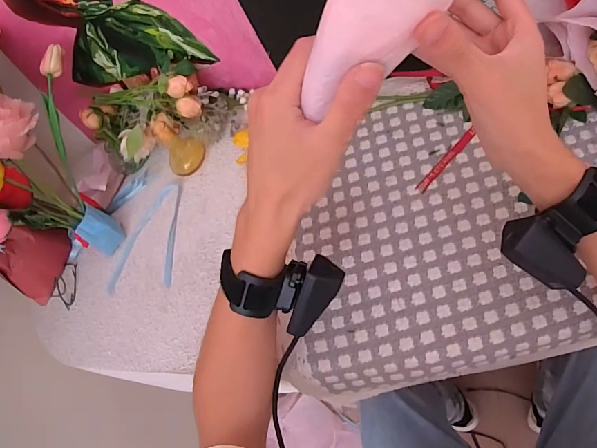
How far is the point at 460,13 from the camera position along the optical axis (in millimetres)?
258

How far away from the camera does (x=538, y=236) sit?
9.95 inches

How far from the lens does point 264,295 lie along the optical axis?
1.054ft

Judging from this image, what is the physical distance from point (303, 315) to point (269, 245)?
74 millimetres

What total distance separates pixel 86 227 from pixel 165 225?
0.116m

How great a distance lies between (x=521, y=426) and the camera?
894 millimetres

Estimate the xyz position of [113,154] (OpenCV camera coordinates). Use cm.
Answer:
(-30.0, -9.9, 62.4)

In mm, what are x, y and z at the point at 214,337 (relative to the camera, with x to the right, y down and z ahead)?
(-74, 94, 345)

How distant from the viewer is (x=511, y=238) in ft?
0.852

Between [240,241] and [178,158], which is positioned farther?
[178,158]

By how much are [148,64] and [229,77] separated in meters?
0.129

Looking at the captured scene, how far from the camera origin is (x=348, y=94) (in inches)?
9.87

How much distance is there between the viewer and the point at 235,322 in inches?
13.03

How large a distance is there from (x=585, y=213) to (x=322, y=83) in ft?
0.647

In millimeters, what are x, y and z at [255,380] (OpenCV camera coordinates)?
(-41, 130, 340)

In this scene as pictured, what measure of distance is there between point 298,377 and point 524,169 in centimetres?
29.5

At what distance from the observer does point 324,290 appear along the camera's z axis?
336 mm

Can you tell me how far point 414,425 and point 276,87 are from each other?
1.780 ft

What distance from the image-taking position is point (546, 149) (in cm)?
23.9
